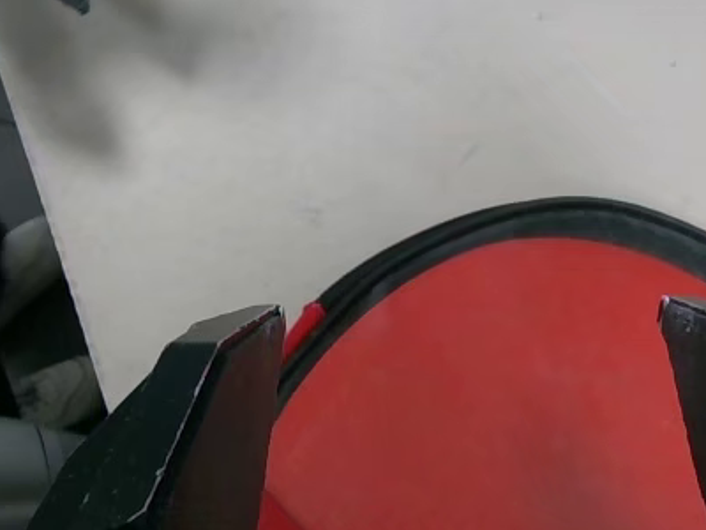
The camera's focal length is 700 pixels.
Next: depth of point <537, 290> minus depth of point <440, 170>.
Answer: approximately -41 mm
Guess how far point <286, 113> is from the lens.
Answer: approximately 280 mm
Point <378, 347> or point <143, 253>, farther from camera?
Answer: point <143, 253>
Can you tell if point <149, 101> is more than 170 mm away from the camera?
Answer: yes
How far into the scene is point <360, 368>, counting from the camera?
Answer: approximately 212 mm
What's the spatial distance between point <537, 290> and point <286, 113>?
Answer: approximately 124 mm
